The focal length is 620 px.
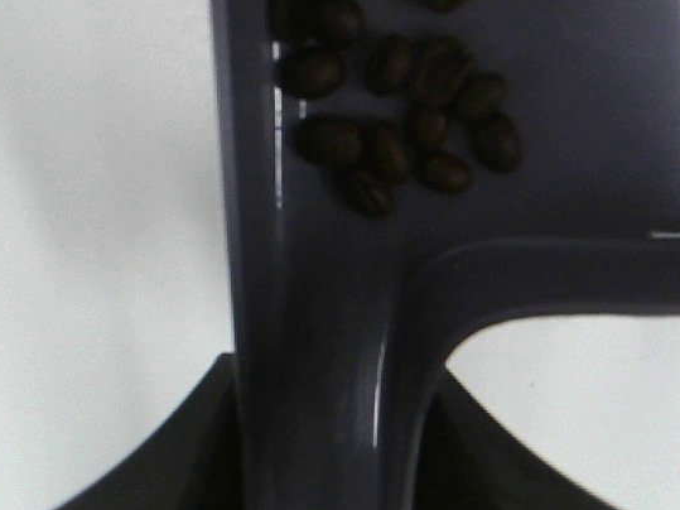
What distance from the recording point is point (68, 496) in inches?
8.13

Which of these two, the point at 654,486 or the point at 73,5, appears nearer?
the point at 73,5

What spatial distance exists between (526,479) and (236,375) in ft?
0.162

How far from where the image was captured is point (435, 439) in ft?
0.307

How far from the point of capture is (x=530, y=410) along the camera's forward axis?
19.6 cm

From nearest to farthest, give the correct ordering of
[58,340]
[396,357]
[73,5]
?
[396,357] < [73,5] < [58,340]

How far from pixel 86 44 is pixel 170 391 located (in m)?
0.102

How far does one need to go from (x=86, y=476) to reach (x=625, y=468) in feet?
0.570

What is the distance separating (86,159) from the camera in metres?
0.158

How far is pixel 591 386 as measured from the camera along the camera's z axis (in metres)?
0.194

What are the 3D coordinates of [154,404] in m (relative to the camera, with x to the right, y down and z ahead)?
(-0.057, 0.046, 0.192)

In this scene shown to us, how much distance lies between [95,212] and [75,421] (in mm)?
71

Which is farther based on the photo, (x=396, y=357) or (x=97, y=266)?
(x=97, y=266)

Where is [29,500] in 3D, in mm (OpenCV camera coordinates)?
(-102, 81, 207)

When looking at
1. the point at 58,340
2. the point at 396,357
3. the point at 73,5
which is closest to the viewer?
the point at 396,357

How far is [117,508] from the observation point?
70 mm

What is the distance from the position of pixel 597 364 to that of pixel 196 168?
130 millimetres

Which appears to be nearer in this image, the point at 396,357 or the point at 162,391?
the point at 396,357

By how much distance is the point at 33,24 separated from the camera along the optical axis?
0.472 feet

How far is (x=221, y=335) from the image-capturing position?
0.182 m

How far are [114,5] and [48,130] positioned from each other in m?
0.036

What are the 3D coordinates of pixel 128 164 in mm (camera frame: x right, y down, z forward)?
(-55, -23, 159)

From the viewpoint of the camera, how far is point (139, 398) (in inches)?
7.52
